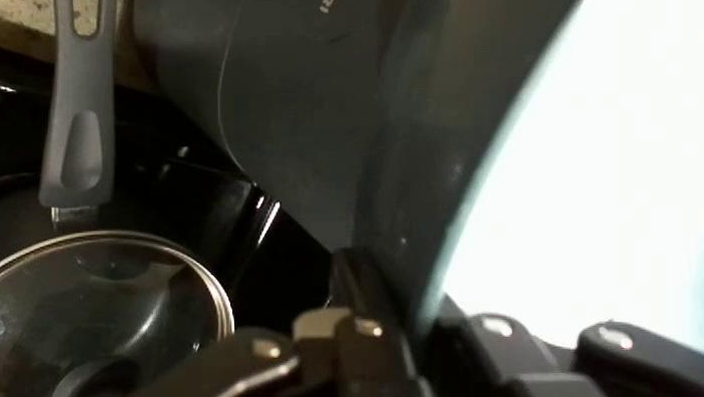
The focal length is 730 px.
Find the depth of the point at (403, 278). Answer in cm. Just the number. 14.0
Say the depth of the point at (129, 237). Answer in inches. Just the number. 15.8
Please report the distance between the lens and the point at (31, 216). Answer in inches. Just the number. 15.9
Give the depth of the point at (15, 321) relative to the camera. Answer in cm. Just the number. 41.9
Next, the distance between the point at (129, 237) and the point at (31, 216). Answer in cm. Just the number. 6.1
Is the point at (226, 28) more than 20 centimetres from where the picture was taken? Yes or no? yes
